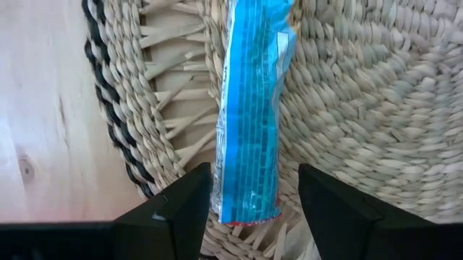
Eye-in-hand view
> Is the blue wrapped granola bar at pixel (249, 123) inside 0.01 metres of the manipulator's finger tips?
No.
